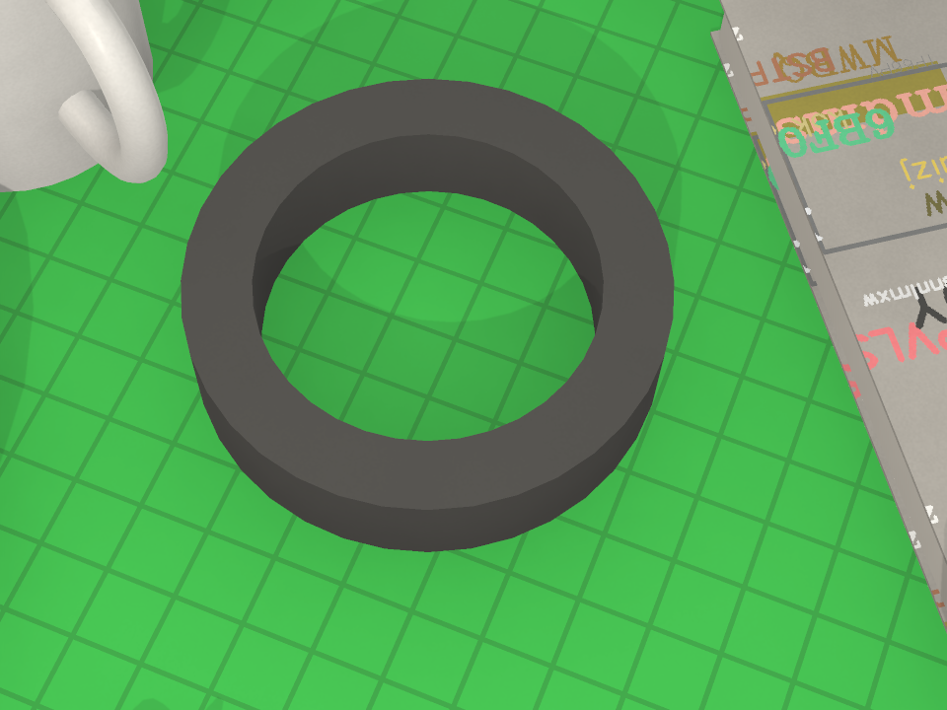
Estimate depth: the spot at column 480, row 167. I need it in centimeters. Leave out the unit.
41
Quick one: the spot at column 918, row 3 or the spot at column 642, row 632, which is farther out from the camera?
spot at column 918, row 3
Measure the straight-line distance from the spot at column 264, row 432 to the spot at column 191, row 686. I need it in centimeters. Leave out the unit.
5
